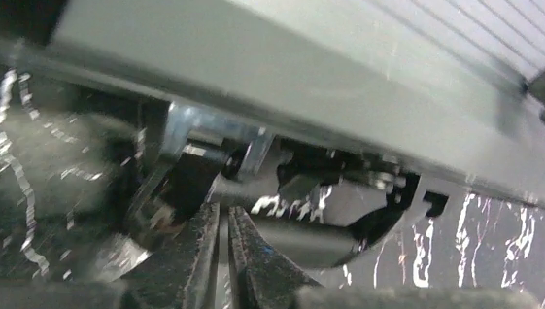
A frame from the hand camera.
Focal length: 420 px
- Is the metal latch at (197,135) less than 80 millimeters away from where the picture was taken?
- No
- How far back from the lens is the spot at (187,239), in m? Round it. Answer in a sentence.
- The camera sees the spot at (187,239) at a depth of 0.11 meters.
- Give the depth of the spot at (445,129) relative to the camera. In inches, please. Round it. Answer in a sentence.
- In camera coordinates, the spot at (445,129) has a depth of 4 inches.
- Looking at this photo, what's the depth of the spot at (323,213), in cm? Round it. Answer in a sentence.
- In camera coordinates, the spot at (323,213) has a depth of 23 centimeters.
